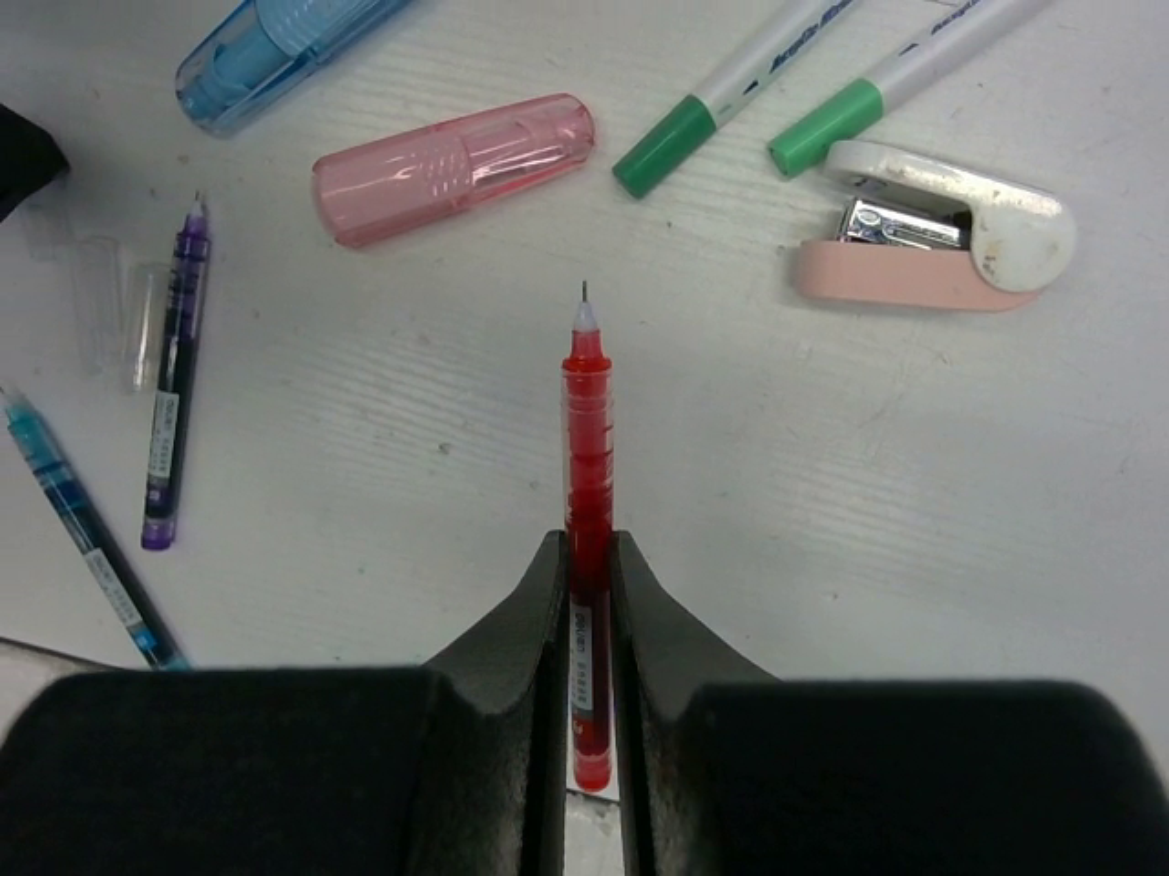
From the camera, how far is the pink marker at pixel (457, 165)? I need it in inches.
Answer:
about 8.1 inches
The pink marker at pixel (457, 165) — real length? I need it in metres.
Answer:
about 0.085 metres
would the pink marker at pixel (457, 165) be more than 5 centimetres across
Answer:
no
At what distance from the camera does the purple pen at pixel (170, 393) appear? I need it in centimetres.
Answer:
about 23.6 centimetres
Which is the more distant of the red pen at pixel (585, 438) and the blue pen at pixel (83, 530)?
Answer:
the blue pen
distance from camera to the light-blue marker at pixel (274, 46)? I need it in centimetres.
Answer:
about 20.4 centimetres
